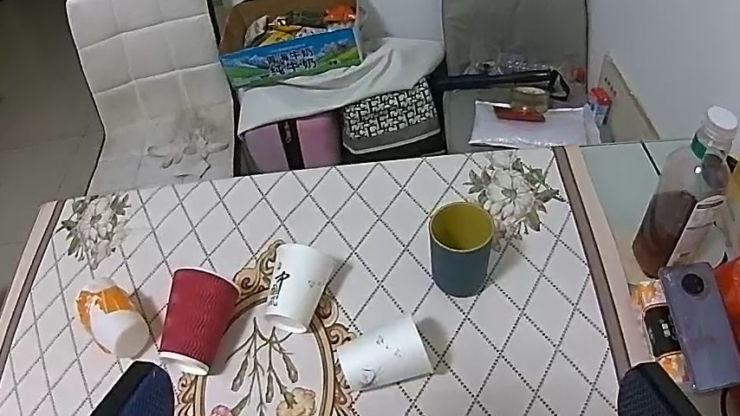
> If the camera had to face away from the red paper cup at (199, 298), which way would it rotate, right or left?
Right
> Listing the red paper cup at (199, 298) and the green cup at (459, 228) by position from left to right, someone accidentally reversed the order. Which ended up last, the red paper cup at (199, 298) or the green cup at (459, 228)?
The red paper cup
